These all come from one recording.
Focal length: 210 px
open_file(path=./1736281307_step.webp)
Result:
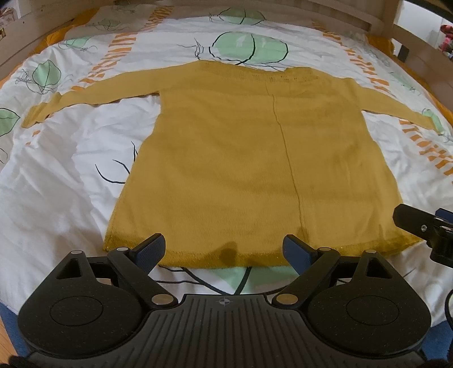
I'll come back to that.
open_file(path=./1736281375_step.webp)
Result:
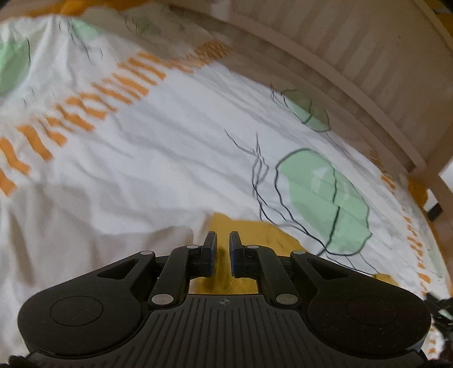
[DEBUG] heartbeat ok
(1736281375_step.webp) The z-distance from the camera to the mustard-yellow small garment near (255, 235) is 225mm.
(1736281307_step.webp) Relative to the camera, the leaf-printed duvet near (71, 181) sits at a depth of 233mm.
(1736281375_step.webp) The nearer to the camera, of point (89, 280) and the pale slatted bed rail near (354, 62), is point (89, 280).
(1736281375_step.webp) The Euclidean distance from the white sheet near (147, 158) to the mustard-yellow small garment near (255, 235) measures 146mm.
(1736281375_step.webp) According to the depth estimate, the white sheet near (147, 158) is 226mm from the camera.
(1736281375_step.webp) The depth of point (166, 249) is 172mm.
